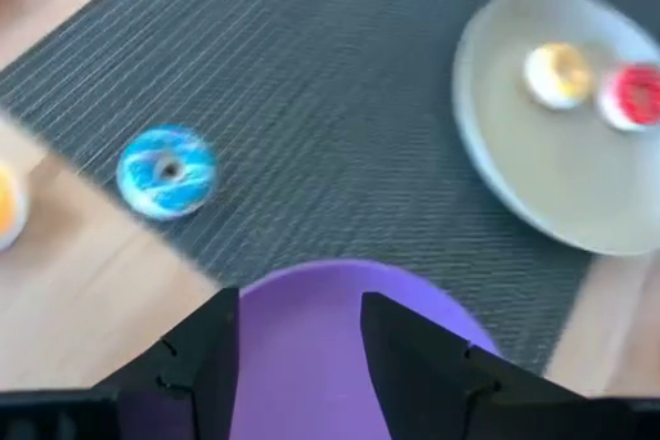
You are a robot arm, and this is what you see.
grip width for the blue donut at column 166, row 169 (centimeters)	5.3
measured depth of the blue donut at column 166, row 169 (centimeters)	22.1
3D dist the cream donut at column 557, row 72 to the blue donut at column 166, row 169 (centimeters)	29.1
